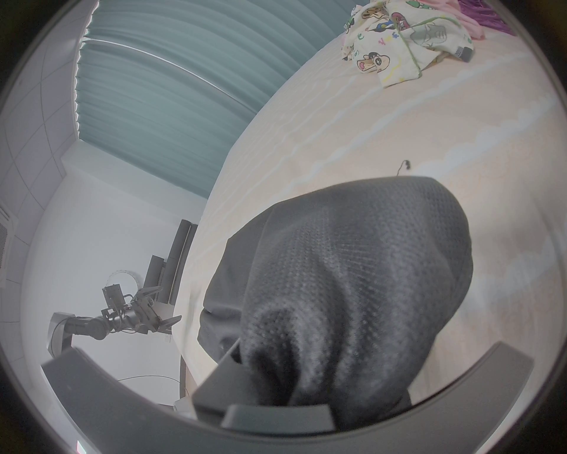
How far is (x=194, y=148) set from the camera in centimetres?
157.5

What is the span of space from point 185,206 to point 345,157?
8.236 ft

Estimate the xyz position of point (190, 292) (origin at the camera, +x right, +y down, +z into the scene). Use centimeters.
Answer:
(-31.3, 22.0, 44.7)

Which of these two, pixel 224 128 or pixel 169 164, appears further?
pixel 169 164

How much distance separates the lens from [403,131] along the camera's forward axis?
0.094m

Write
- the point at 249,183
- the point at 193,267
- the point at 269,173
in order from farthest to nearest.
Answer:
the point at 193,267
the point at 249,183
the point at 269,173

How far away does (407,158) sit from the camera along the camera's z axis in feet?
0.289

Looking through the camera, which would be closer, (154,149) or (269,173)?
(269,173)

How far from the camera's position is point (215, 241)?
396mm

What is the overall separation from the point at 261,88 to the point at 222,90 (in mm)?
357

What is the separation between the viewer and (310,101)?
0.890 ft

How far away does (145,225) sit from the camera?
184.2 cm

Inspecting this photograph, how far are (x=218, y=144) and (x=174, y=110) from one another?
63.1 cm

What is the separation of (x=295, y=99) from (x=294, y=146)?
26.4cm

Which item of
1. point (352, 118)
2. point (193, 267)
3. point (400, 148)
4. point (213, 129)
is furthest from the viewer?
point (213, 129)

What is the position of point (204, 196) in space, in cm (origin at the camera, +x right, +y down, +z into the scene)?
(-129.5, -50.0, 232.3)

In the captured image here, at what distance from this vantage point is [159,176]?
6.129 ft

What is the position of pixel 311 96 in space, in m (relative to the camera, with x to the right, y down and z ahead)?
(0.065, -0.297, 0.278)

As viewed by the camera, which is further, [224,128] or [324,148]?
[224,128]

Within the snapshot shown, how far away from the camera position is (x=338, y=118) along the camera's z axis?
0.172 meters

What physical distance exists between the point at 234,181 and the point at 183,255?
6.418ft

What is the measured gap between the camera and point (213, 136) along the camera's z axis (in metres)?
1.465

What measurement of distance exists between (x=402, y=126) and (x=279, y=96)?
77.1 centimetres
